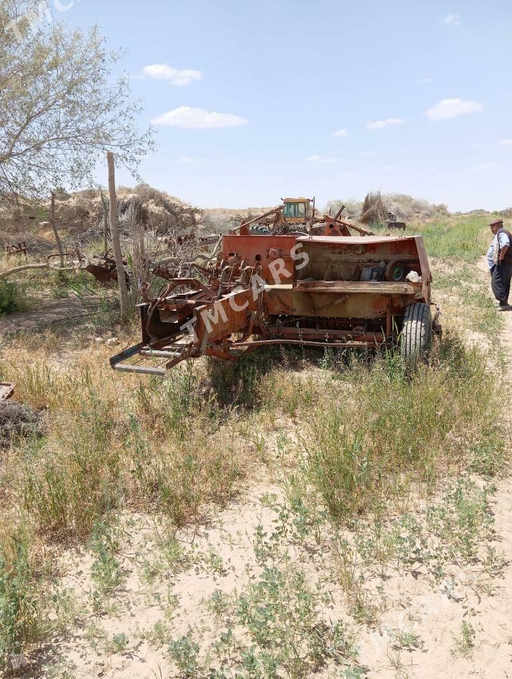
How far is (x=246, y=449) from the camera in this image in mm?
4484

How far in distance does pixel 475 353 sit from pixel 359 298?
1456 millimetres

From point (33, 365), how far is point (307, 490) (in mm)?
4522

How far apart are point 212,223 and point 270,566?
2045 cm

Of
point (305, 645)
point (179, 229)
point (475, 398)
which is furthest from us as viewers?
point (179, 229)

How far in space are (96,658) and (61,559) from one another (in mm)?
876

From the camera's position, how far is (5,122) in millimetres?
9555

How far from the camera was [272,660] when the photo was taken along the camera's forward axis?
2.30 meters

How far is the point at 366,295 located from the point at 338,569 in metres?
3.86

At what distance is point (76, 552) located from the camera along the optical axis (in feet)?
10.9

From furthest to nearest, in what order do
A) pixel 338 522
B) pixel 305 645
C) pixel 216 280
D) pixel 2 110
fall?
pixel 2 110 → pixel 216 280 → pixel 338 522 → pixel 305 645

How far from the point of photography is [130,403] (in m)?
5.23

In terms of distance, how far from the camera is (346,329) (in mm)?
6723

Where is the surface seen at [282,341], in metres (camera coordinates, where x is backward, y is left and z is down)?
(-5.78, -0.30, 0.02)

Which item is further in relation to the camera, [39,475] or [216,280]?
[216,280]

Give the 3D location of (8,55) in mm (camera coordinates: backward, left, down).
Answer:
(-9406, 4494, -5155)

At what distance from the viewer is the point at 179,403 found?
5.00 m

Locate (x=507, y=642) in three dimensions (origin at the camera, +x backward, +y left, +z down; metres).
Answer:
(-2.46, -1.19, 1.44)

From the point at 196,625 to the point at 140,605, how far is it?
0.37 m

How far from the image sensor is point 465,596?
2.76m

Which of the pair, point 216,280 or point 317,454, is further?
point 216,280

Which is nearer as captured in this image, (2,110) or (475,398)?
(475,398)

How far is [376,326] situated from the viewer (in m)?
6.56
